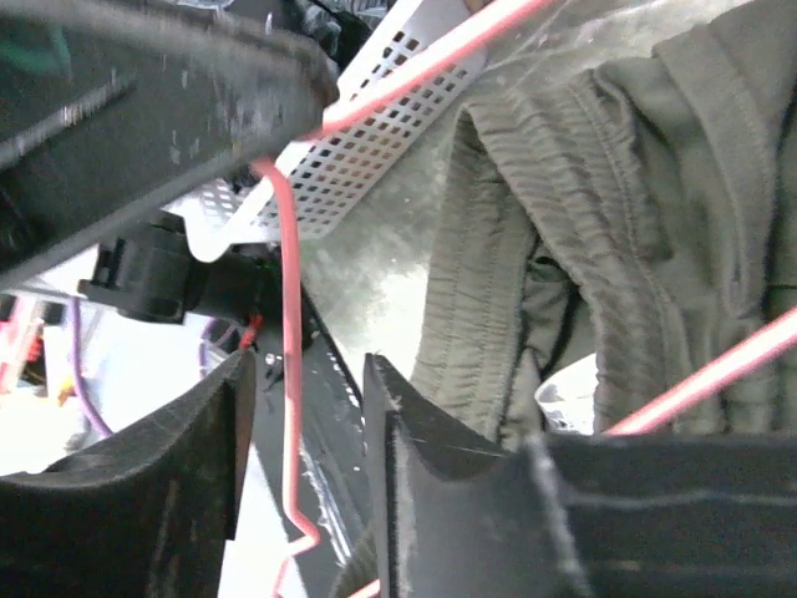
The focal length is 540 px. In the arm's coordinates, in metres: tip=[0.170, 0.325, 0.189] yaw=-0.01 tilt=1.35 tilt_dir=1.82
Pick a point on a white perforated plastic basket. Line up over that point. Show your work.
White perforated plastic basket: pixel (334, 167)
Where the gripper would land: (556, 413)
Error right in the image ≈ -0.118 m
Error up in the image ≈ 0.174 m
Image right, in the arm's axes = (cos(yaw), sin(yaw)) = (cos(-0.01), sin(-0.01)) = (1.000, -0.010)
Image up, in the arm's axes = (-sin(yaw), cos(yaw)) = (0.010, 1.000)
Move = error right · image right + error up · image up = -0.118 · (1.000, -0.010) + 0.174 · (0.010, 1.000) = (-0.116, 0.175) m
New position = tip + move = (0.170, 0.325) + (-0.116, 0.175) = (0.054, 0.500) m
Distance to move = √((-0.116)² + 0.175²) = 0.210 m
Lined up before the move (within 0.02 m)? 0.210 ≥ 0.02, so no
